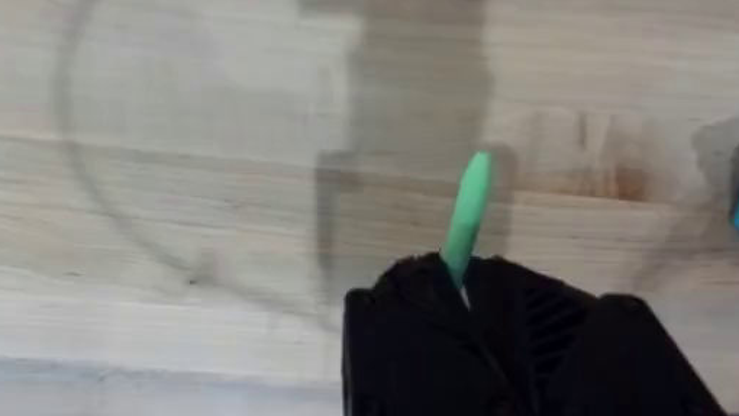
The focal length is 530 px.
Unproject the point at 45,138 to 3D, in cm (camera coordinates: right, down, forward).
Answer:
(-16.9, -3.6, 26.8)

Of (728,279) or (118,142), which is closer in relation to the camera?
(118,142)

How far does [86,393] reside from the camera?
32.0 centimetres

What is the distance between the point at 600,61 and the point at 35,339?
0.355 m

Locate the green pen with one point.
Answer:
(467, 218)

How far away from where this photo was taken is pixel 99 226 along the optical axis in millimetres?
286

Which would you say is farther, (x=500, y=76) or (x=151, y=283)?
(x=151, y=283)

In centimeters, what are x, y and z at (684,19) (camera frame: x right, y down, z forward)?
(15.5, -9.2, 27.4)

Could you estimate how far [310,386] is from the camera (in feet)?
1.086

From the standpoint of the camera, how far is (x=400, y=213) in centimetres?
29.7

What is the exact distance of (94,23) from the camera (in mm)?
252

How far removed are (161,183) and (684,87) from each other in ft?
0.916

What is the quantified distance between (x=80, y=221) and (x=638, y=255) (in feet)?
1.047

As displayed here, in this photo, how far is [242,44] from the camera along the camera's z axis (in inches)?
10.25

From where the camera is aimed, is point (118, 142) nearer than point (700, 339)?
Yes

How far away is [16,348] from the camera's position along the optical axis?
0.307 m

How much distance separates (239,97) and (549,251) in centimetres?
19.4

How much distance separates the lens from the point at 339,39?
0.264 m
